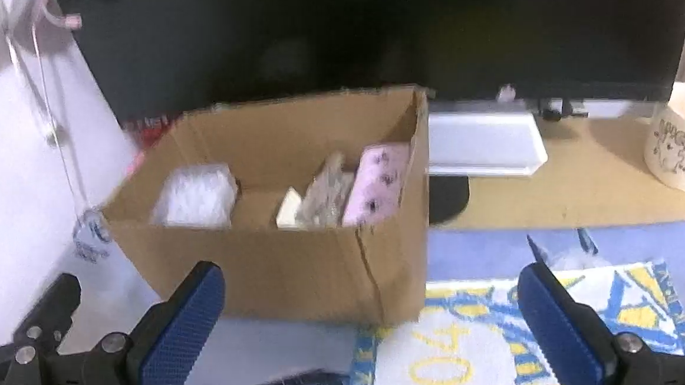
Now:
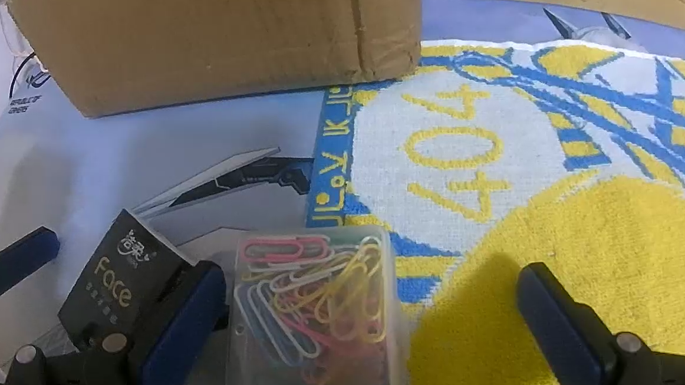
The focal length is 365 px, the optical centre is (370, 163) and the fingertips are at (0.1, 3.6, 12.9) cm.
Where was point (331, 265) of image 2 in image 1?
out of view
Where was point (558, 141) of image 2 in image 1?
[513, 364]
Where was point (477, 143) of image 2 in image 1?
[456, 368]
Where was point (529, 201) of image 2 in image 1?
out of view
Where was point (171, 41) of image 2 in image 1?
[248, 291]
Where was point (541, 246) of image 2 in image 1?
out of view
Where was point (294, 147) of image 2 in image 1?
[336, 366]
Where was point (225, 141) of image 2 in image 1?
[287, 355]
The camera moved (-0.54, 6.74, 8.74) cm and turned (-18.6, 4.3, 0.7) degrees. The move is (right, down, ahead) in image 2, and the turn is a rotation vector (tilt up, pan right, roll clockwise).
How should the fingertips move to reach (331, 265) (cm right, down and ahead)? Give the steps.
In image 1: out of view, so can't triangulate
Estimated depth ≈ 10.4 cm
Right of the camera = (x - centre x) · depth / focal length = (331 - 370) · 10.4 / 365 = -1.1 cm
Down from the camera = (y - centre y) · depth / focal length = (265 - 163) · 10.4 / 365 = 2.9 cm
From the fingertips = (right, down, depth) - fingertips = (-1.1, 2.9, 10.4) - (0.1, 3.6, 12.9) = (-1.2, -0.7, -2.5) cm
If I closed now, would that point be between the fingertips? maybe
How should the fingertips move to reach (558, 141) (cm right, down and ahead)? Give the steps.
In image 1: (513, 364)
Lens distortion: too large to triangulate
Estimated depth ≈ 14.4 cm
Right of the camera ≈ 8.2 cm
Down from the camera ≈ -1.0 cm
From the fingertips = (right, down, depth) - fingertips = (8.2, -1.0, 14.4) - (0.1, 3.6, 12.9) = (8.1, -4.6, 1.5) cm
If I closed now, would that point be between the fingertips? no
